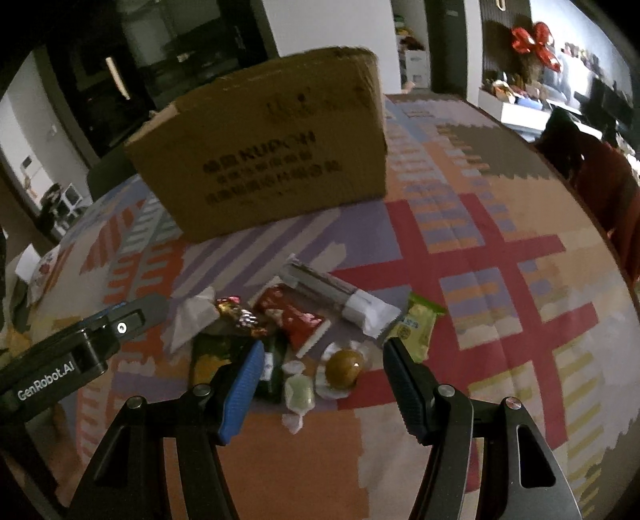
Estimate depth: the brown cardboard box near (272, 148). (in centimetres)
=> 18.5 cm
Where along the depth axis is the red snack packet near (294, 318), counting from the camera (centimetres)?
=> 17.4 cm
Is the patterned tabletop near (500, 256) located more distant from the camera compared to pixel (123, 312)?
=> yep
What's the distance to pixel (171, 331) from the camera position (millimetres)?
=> 210 mm
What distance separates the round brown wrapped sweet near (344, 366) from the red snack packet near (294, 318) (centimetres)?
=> 4.9 cm
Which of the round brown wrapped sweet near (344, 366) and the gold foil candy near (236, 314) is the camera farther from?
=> the gold foil candy
